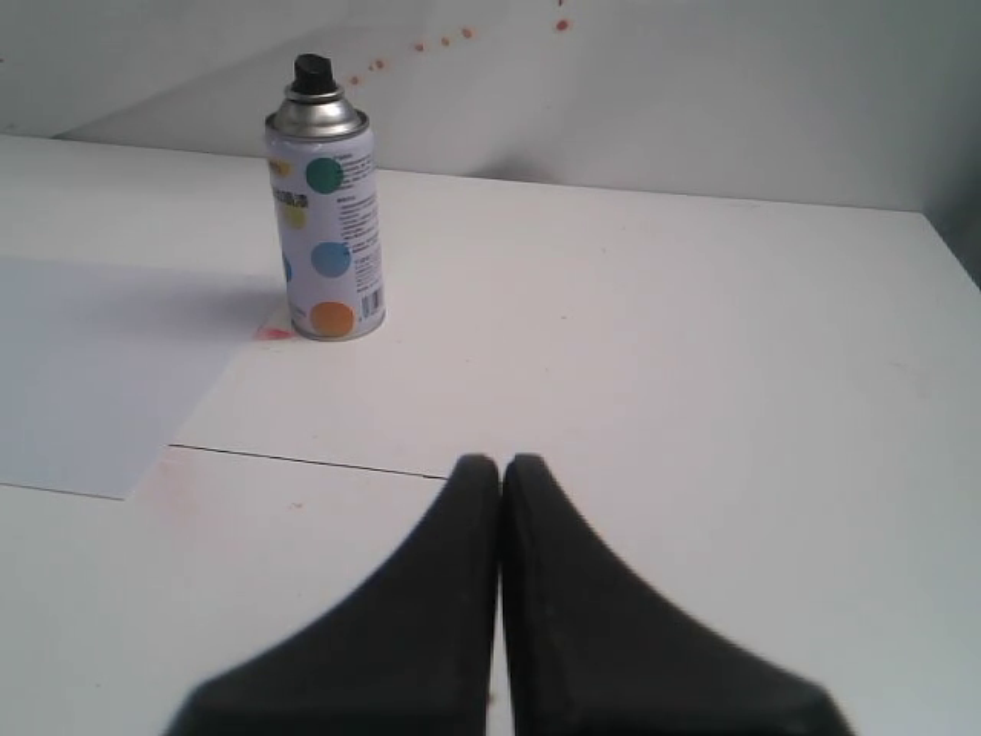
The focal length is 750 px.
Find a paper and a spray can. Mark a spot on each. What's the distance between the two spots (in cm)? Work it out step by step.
Paper: at (92, 376), depth ≈ 44.5 cm
Spray can: at (324, 227), depth ≈ 43.9 cm
Difference in the image plane ≈ 16.1 cm
Depth difference = 44.5 - 43.9 = 0.6 cm
Straight-line distance = √(difference in the image plane² + depth difference²) = √(16.1² + 0.6²) = 16.1 cm
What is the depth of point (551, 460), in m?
0.396
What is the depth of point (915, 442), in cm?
41.8
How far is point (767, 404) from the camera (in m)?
0.442
